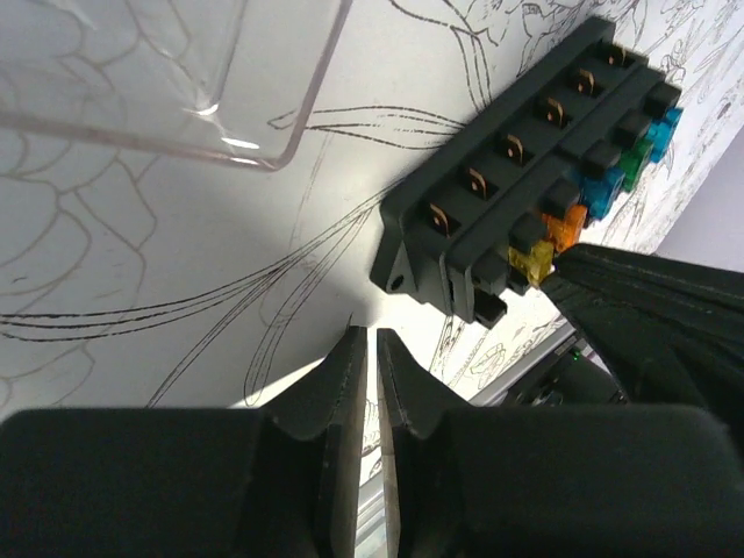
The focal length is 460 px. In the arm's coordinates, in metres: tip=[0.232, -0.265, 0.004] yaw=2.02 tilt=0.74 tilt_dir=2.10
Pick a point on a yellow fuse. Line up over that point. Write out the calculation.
Yellow fuse: pixel (533, 264)
Where the gripper would land: (353, 335)
Gap right in the picture ≈ 0.039 m
Gap up in the picture ≈ 0.031 m
Picture right, in the arm's axes = (cos(yaw), sin(yaw)) = (cos(2.02), sin(2.02)) = (-0.434, 0.901)
Picture up, in the arm's axes = (-sin(yaw), cos(yaw)) = (-0.901, -0.434)
Move = gap right × picture right + gap up × picture up = 0.039 × (-0.434, 0.901) + 0.031 × (-0.901, -0.434) = (-0.045, 0.022) m
New position = tip + move = (0.232, -0.265) + (-0.045, 0.022) = (0.187, -0.243) m
Length of the move = √((-0.045)² + 0.022²) = 0.050 m
Lined up to begin with (within 0.02 m)? 0.050 ≥ 0.02, so no
